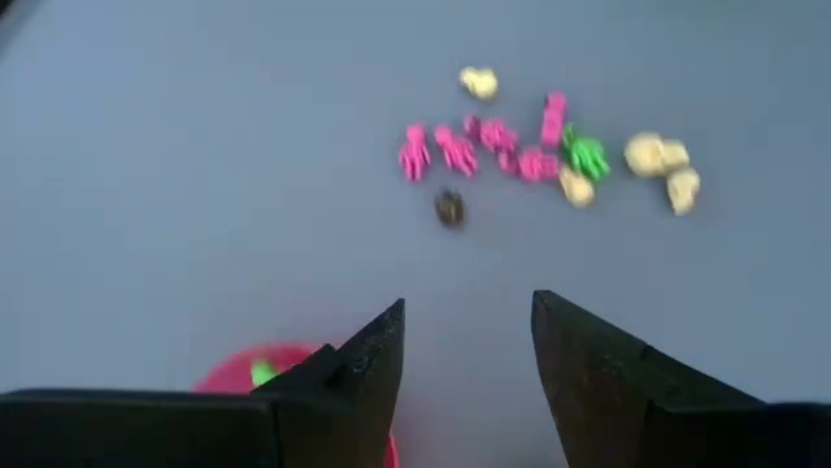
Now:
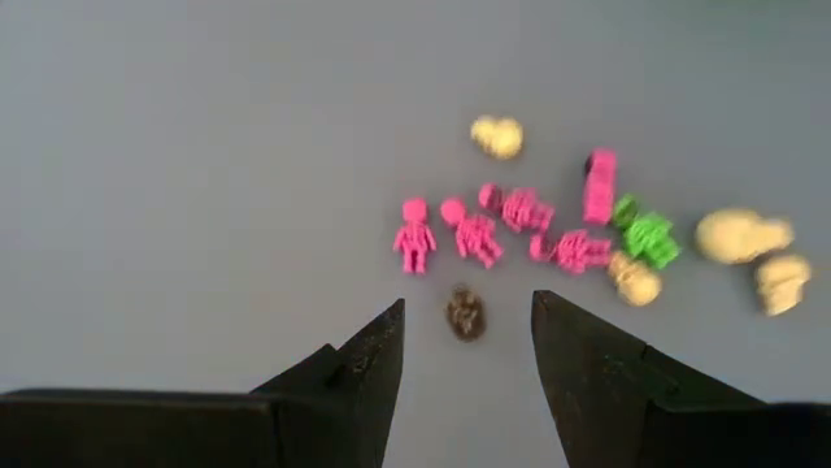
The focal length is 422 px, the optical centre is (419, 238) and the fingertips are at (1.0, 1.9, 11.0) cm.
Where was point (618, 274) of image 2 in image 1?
[564, 182]
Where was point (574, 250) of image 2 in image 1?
[532, 164]
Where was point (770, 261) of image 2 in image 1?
[675, 174]
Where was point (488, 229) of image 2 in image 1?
[469, 148]
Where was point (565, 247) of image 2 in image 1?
[525, 162]
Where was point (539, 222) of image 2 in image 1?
[507, 144]
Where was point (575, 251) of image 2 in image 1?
[533, 165]
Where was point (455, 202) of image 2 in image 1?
[445, 127]
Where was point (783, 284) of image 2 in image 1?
[682, 188]
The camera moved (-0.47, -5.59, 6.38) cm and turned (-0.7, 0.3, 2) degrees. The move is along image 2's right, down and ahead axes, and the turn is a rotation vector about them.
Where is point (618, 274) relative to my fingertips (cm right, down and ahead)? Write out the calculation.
In image 1: (564, 182)
Lens distortion: small
Corrected for the turn = (564, 182) rotated by (0.7, -0.3, -2) degrees = (560, 172)
Shift in y = 172 − 274 = -102 px
Pixels from centre = 172 − 238 = -66 px
Depth = (focal length × move down − pixels from centre × move ahead) ÷ shift = (422 × (-5.59) − (-66) × 6.38) ÷ (-102) = (-2358.98 − (-421.08)) ÷ (-102) = -1937.9 ÷ (-102) = 19.0 cm
Right of the camera = (x − centre x) × depth ÷ focal length = (618 − 419) × 19.0 ÷ 422 = 9.0 cm
Down from the camera = (y − centre y) × depth ÷ focal length = (274 − 238) × 19.0 ÷ 422 = 1.6 cm
From the fingertips = (right, down, depth) − fingertips = (9.0, 1.6, 19.0) − (1.0, 1.9, 11.0) = (8.0, -0.3, 8.0) cm
If I closed now, would that point be between the fingertips? no
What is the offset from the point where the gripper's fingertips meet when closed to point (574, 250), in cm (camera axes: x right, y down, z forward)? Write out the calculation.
In image 1: (532, 164)
Lens distortion: small
Corrected for the turn = (532, 164) rotated by (0.7, -0.3, -2) degrees = (527, 155)
Shift in y = 155 − 250 = -95 px
Pixels from centre = 155 − 238 = -83 px
Depth = (focal length × move down − pixels from centre × move ahead) ÷ shift = (422 × (-5.59) − (-83) × 6.38) ÷ (-95) = (-2358.98 − (-529.54)) ÷ (-95) = -1829.44 ÷ (-95) = 19.3 cm
Right of the camera = (x − centre x) × depth ÷ focal length = (574 − 419) × 19.3 ÷ 422 = 7.1 cm
Down from the camera = (y − centre y) × depth ÷ focal length = (250 − 238) × 19.3 ÷ 422 = 0.5 cm
From the fingertips = (right, down, depth) − fingertips = (7.1, 0.5, 19.3) − (1.0, 1.9, 11.0) = (6.1, -1.4, 8.3) cm
If I closed now, would that point be between the fingertips? no
